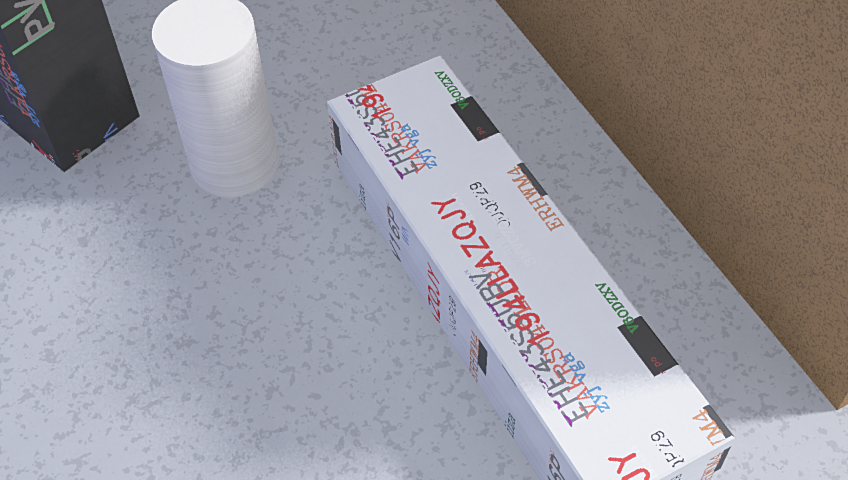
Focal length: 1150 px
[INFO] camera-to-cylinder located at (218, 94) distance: 38.8 cm.
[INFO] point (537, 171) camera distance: 43.9 cm.
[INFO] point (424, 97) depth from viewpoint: 41.3 cm.
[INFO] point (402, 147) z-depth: 40.0 cm.
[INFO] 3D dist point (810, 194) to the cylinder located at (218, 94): 19.4 cm.
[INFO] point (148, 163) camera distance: 44.4 cm.
